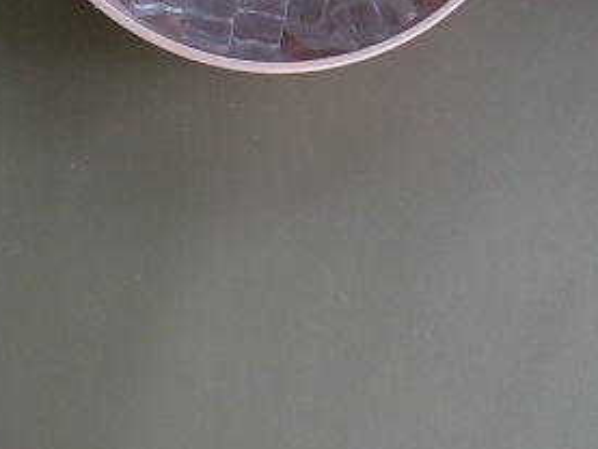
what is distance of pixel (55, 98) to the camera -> 440 mm
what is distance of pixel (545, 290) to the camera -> 447 mm
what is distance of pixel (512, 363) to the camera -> 444 mm
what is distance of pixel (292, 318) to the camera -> 440 mm
